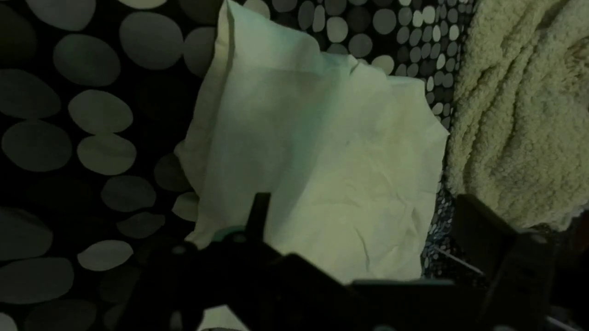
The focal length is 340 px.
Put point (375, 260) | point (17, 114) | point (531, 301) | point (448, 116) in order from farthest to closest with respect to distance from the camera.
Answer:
point (448, 116) → point (375, 260) → point (17, 114) → point (531, 301)

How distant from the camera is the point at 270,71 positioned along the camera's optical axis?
29.9 centimetres

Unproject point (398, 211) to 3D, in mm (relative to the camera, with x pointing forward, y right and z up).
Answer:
(493, 147, -65)

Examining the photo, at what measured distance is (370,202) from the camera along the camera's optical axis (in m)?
0.459

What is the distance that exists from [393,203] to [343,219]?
8.9 centimetres

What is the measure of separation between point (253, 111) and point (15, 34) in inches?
6.68

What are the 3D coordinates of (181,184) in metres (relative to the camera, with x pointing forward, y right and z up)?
(0.318, -0.109, -0.017)

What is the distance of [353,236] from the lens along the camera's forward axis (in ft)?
1.483

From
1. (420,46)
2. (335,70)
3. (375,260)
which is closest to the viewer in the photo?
(335,70)

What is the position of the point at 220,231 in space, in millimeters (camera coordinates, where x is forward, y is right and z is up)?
(319, -73, -61)

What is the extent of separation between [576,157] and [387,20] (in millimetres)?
401

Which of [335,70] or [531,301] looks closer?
[531,301]

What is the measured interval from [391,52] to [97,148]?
0.339m

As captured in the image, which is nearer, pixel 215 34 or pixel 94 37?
pixel 94 37

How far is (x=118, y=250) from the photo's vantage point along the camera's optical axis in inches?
12.07

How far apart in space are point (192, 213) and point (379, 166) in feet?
0.819

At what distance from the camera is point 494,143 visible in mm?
556

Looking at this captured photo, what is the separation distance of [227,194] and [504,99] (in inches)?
18.73

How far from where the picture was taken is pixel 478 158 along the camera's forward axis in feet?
1.861

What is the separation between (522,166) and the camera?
1.833 ft

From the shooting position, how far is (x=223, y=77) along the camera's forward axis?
0.272 m

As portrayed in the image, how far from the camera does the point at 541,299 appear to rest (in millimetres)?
81

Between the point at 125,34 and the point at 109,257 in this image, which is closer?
the point at 125,34
